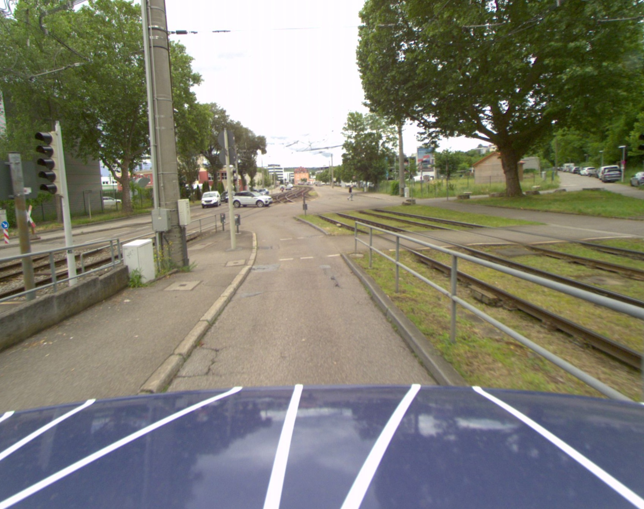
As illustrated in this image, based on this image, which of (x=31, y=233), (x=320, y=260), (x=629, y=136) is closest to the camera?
(x=320, y=260)

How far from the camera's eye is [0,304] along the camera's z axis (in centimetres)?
855

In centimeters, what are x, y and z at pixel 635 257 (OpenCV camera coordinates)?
(763, 2, 911)

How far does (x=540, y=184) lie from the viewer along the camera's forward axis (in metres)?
38.4

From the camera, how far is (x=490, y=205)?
23.9 meters

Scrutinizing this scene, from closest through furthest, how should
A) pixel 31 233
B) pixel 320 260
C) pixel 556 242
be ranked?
pixel 320 260 < pixel 556 242 < pixel 31 233

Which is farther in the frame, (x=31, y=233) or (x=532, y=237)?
(x=31, y=233)

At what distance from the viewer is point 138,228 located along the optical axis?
22368 millimetres

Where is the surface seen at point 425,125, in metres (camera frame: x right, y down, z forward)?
(9.07, -11.42, 30.13)

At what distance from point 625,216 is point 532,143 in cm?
1268

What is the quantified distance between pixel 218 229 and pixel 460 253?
1364 cm

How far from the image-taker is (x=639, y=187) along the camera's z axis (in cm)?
3112

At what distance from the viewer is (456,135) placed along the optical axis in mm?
26637

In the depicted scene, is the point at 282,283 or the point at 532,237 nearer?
the point at 282,283

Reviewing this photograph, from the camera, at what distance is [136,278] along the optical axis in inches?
248

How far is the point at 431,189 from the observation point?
3937 centimetres

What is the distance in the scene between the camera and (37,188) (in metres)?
30.8

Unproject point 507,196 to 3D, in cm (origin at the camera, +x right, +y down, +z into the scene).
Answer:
(1376, -442, 2665)

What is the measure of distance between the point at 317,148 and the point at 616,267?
116 feet

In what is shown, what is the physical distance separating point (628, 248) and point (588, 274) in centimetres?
305

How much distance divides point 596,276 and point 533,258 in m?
1.61

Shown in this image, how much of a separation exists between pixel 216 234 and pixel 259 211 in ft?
43.8

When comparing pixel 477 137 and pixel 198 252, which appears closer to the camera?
pixel 198 252
